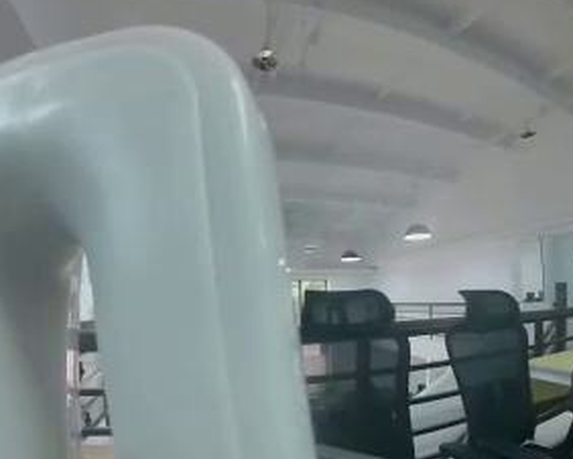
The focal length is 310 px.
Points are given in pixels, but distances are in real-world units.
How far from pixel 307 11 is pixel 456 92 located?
7.476ft

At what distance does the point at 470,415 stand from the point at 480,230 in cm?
474.0

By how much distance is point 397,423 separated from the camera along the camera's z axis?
3.026 feet

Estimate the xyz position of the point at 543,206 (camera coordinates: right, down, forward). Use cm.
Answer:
(386.0, -50.3, 394.0)

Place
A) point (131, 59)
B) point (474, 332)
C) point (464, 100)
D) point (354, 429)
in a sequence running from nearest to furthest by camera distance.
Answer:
1. point (131, 59)
2. point (354, 429)
3. point (474, 332)
4. point (464, 100)

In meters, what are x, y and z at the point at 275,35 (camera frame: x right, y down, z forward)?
(-0.100, -1.916, 2.874)

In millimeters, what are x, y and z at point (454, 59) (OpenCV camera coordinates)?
(1797, -1903, 3026)

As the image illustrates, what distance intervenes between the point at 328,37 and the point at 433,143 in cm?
267.2

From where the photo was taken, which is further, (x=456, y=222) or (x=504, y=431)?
(x=456, y=222)

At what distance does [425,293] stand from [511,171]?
8.219 feet

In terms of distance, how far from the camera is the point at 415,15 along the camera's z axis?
2522mm

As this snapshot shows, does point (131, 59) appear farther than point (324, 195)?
No

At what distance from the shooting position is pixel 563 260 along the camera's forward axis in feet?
12.53

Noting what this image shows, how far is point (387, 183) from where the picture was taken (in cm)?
554.2

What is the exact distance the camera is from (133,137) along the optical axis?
0.05 metres

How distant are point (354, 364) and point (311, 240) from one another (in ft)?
14.43

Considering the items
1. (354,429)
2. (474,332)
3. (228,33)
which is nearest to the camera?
(354,429)

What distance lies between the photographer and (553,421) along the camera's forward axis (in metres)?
1.59

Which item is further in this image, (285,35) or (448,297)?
(448,297)

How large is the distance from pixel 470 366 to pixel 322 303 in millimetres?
648

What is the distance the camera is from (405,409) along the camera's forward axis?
95.3 cm

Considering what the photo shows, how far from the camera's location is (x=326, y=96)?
3.72 metres

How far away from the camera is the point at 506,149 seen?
4502 millimetres
